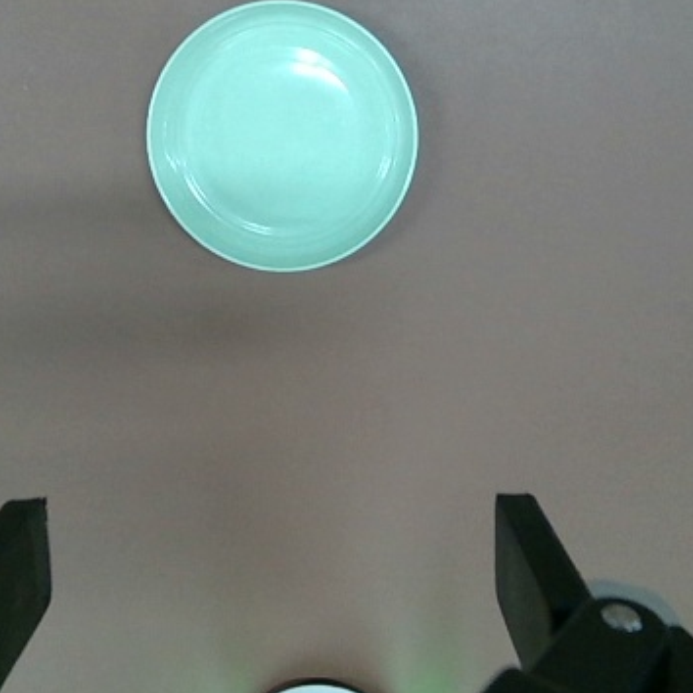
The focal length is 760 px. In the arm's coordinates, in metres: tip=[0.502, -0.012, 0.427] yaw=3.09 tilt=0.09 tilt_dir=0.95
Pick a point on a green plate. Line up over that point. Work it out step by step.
Green plate: pixel (280, 114)
Going straight down, the gripper lands at: (329, 205)
Gap right in the image ≈ -0.037 m
Gap up in the image ≈ 0.069 m
Image right, in the arm's axes = (cos(yaw), sin(yaw)) = (cos(3.09), sin(3.09)) = (-0.999, 0.052)
Image up, in the arm's axes = (-sin(yaw), cos(yaw)) = (-0.052, -0.999)
Move = gap right × image right + gap up × image up = -0.037 × (-0.999, 0.052) + 0.069 × (-0.052, -0.999) = (0.033, -0.071) m
Goal = tip + move = (0.502, -0.012) + (0.033, -0.071) = (0.535, -0.083) m
Length of the move = √(0.033² + (-0.071)²) = 0.078 m
Lined up before moving (within 0.02 m)? 0.078 ≥ 0.02, so no
